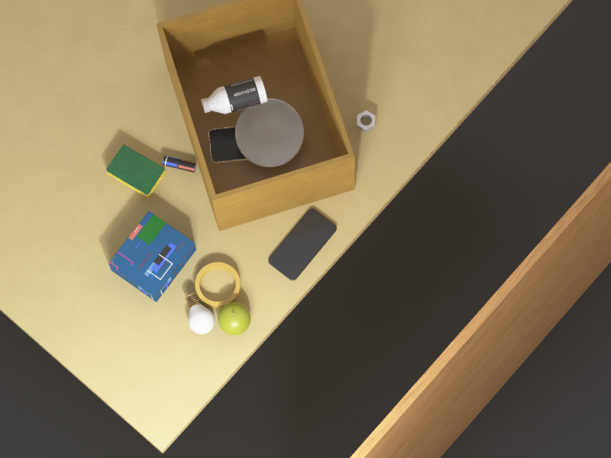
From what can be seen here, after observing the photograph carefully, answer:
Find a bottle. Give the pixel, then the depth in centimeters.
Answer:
[236,96], 443.7 centimeters

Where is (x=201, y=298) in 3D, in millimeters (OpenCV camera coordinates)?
(-216, 143, 4427)

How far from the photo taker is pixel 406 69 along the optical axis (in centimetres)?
458.4

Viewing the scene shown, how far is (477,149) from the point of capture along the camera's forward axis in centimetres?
551.7

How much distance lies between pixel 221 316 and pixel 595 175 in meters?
1.472

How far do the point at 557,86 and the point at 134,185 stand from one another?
4.923 feet

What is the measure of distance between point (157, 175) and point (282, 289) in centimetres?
35.7

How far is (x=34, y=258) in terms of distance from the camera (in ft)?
14.712

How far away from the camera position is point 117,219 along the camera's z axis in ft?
14.777

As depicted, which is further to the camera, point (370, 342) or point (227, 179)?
point (370, 342)

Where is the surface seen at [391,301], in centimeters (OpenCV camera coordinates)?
(21.8, 18.5, 540.8)

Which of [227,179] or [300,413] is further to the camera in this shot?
[300,413]

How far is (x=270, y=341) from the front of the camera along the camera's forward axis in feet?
17.672

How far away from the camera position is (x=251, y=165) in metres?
4.528

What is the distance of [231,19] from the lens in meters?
4.466

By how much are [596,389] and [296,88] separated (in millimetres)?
1275

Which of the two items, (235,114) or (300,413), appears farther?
(300,413)

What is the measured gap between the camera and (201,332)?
4395mm
